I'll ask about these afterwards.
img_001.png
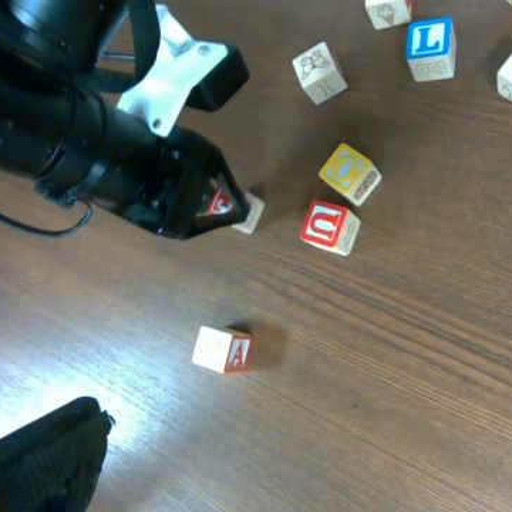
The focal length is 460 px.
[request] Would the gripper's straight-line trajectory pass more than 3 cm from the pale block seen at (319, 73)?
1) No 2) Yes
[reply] 2
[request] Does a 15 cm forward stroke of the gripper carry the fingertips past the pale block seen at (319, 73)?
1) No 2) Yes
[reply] 1
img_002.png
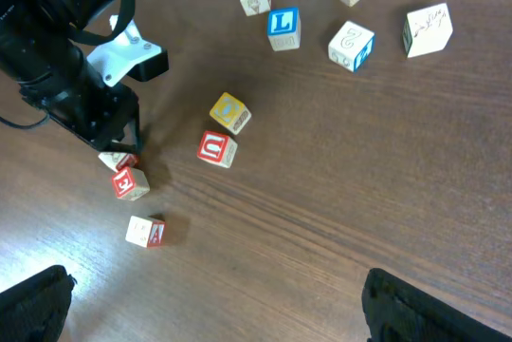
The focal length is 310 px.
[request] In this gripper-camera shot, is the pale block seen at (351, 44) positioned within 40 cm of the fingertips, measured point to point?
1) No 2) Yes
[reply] 2
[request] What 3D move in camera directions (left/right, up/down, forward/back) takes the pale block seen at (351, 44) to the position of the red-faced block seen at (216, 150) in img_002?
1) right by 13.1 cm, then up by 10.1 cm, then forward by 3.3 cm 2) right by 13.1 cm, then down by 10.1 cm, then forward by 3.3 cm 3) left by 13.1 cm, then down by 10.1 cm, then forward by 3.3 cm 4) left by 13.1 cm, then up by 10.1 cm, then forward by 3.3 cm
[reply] 3
